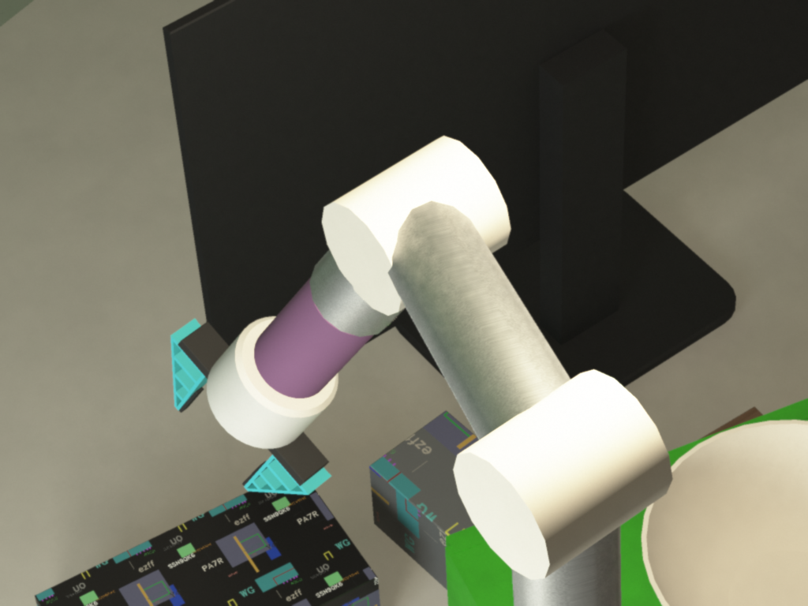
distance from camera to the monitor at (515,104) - 5.9 ft
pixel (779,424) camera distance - 5.3 ft
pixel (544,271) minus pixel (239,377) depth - 1.8 ft
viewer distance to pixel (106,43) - 7.3 ft
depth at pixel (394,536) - 6.1 ft
